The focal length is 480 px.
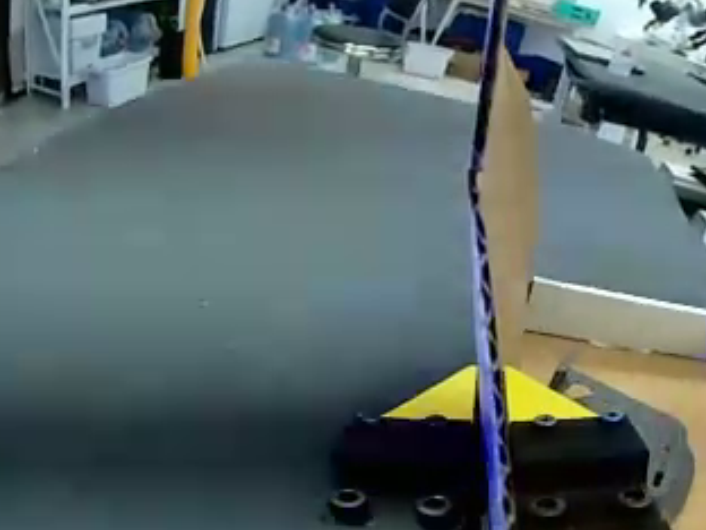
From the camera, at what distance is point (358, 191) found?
1.337 ft

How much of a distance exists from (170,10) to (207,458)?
12.393 feet

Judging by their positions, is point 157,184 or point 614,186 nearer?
point 157,184

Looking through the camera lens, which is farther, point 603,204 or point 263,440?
point 603,204

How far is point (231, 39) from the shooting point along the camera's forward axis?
12.611 feet

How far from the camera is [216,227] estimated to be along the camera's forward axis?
13.49 inches

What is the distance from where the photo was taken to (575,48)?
1443 millimetres

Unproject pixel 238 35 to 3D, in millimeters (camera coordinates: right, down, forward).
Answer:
(-1148, -1989, 3925)

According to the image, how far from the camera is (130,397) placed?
8.57 inches

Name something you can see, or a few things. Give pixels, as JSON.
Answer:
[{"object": "lid", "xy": [494, 211]}]

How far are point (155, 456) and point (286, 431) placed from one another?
0.07 m

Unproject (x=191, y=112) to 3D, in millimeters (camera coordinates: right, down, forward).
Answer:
(-198, -167, 522)

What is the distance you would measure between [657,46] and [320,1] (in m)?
3.30

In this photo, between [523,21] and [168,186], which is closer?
[168,186]

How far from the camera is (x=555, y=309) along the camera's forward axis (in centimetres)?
26.4

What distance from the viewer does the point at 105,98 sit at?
2517mm

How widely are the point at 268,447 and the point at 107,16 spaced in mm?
3298

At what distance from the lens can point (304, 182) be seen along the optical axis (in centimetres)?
40.9
